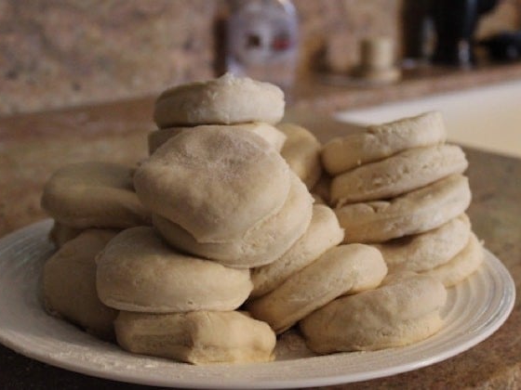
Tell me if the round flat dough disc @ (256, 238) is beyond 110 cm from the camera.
no

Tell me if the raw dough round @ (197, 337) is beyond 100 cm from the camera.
no

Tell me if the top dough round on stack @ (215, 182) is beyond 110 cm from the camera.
no

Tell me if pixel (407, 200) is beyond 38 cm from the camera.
yes

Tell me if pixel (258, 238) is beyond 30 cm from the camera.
yes

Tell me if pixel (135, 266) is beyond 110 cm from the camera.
no

